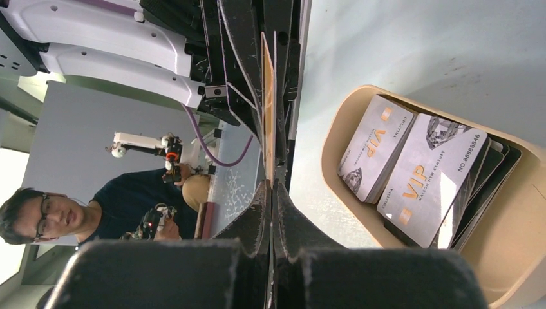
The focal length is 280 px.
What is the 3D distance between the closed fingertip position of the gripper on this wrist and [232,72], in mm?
105

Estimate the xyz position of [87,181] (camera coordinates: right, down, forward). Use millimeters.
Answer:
(-1275, 185, 1871)

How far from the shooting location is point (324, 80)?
39.4 cm

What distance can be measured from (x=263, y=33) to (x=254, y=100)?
0.044 metres

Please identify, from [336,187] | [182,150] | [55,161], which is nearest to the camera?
[336,187]

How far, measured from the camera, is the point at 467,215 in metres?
0.173

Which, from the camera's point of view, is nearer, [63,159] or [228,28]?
[228,28]

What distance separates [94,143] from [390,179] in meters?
2.183

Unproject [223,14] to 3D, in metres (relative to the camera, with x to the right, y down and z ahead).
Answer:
(-0.033, -0.089, 0.175)

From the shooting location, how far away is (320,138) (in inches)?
14.81

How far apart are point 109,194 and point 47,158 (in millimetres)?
1020

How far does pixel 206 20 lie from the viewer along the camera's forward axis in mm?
196

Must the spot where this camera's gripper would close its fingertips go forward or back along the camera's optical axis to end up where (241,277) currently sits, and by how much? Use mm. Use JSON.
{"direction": "back", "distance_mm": 113}

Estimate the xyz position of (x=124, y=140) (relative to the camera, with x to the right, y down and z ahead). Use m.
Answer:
(-0.535, -0.050, 0.979)

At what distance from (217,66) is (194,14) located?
0.075 metres

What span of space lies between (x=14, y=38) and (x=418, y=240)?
42.9 centimetres

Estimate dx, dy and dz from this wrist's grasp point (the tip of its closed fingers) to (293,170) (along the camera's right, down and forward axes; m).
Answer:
(0.030, 0.008, 0.280)

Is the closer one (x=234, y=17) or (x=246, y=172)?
(x=234, y=17)

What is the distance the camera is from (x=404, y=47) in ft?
0.879

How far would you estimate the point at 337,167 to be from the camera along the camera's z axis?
0.284 metres

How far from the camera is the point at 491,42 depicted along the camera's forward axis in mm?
194

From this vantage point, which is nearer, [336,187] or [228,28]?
[228,28]

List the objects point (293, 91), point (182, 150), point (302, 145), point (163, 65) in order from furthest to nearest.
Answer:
point (182, 150) > point (302, 145) > point (163, 65) > point (293, 91)

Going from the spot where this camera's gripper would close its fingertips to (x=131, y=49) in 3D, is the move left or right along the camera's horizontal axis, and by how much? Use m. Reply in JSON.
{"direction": "left", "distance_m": 0.163}

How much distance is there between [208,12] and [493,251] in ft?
0.791

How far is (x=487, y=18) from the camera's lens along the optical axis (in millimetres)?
199

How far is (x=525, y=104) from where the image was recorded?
6.68 inches
